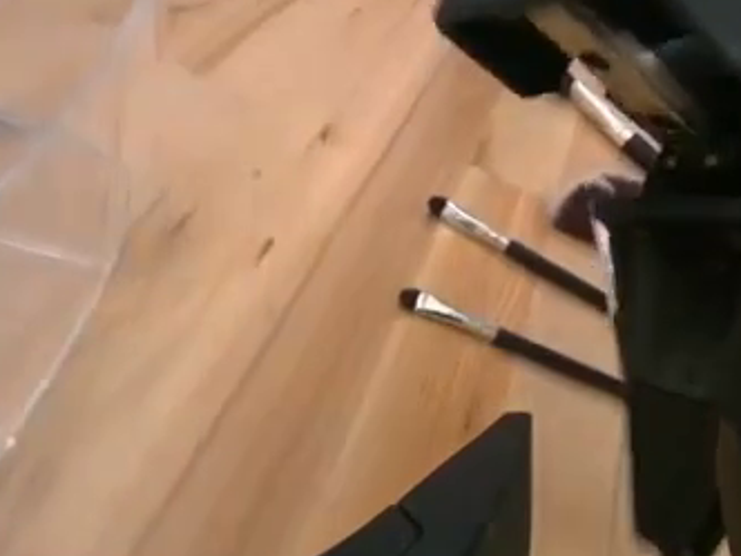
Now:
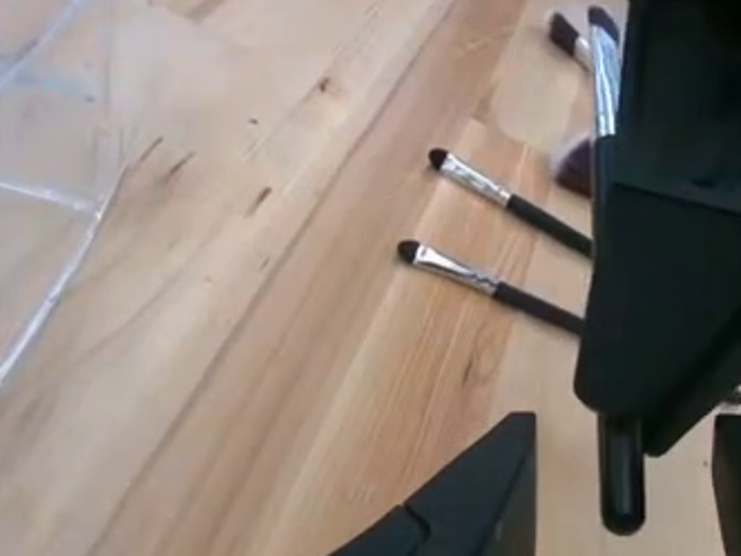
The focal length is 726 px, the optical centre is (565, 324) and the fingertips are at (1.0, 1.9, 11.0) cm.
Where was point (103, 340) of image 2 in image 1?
[111, 398]
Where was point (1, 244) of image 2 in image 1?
[13, 306]
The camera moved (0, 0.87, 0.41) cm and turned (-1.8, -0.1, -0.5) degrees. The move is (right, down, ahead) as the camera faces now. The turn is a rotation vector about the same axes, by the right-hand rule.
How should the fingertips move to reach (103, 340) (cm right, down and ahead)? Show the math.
Match in image 1: (111, 398)
Lens distortion: small
With the camera's turn undone = (111, 398) rotated by (1.8, 0.1, 0.5) degrees = (113, 371)
Disparity in y = 371 - 340 = 31 px
Pixels from centre = 371 - 324 = 47 px
Depth = (focal length · move down - pixels from centre · move ahead) / disparity = (726 · 0.87 - 47 · 0.41) / 31 = (631.62 - 19.27) / 31 = 612.35 / 31 = 19.8 cm
Right of the camera = (x - centre x) · depth / focal length = (103 - 565) · 19.8 / 726 = -12.6 cm
Down from the camera = (y - centre y) · depth / focal length = (340 - 324) · 19.8 / 726 = 0.4 cm
From the fingertips = (right, down, depth) - fingertips = (-12.6, 0.4, 19.8) - (1.0, 1.9, 11.0) = (-13.6, -1.5, 8.8) cm
Between the fingers? no
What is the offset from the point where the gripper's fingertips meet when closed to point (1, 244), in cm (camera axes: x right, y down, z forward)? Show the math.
Match in image 1: (13, 306)
Lens distortion: small
With the camera's turn undone = (13, 306) rotated by (1.8, 0.1, 0.5) degrees = (15, 278)
Disparity in y = 278 - 244 = 34 px
Pixels from centre = 278 - 324 = -46 px
Depth = (focal length · move down - pixels from centre · move ahead) / disparity = (726 · 0.87 - (-46) · 0.41) / 34 = (631.62 - (-18.86)) / 34 = 650.48 / 34 = 19.1 cm
Right of the camera ≈ -15.1 cm
Down from the camera ≈ -2.1 cm
From the fingertips = (right, down, depth) - fingertips = (-15.1, -2.1, 19.1) - (1.0, 1.9, 11.0) = (-16.1, -4.0, 8.1) cm
Between the fingers? no
